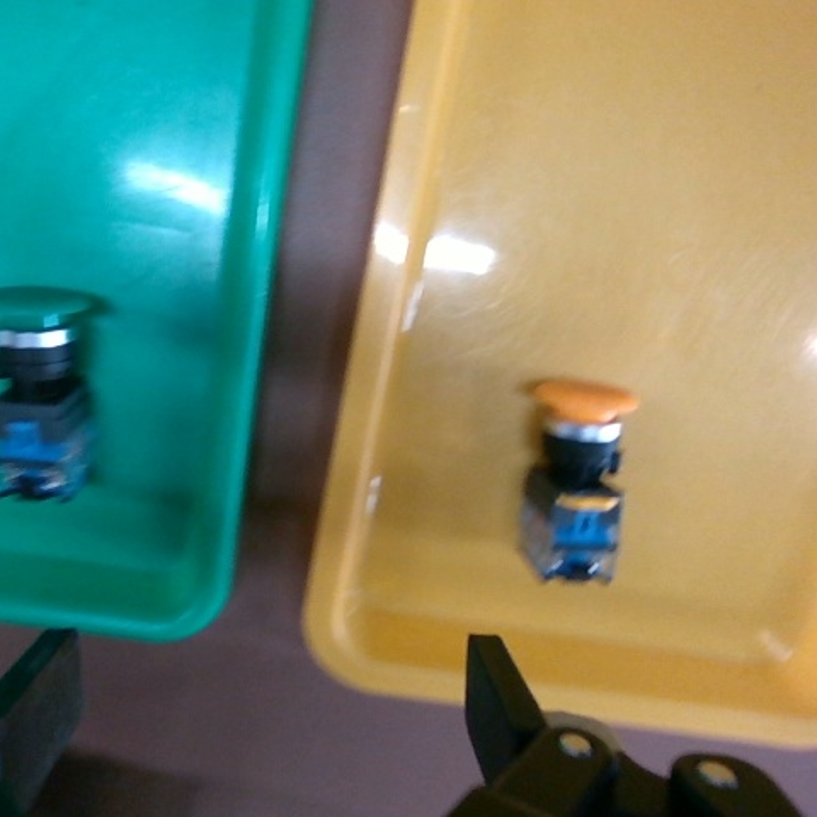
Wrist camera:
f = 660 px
Q: Which side edge of the image is the yellow tray at column 622, row 203 not close to, right or left?
A: Left
Q: To bring the yellow button at column 577, row 400 to the middle of the view, should the image content be dragged left or right?
A: Left
Q: If a conveyor moved the yellow button at column 577, row 400 sideways until it reached the gripper, would it carry the yellow button at column 577, row 400 right or left in the camera image?
A: Left
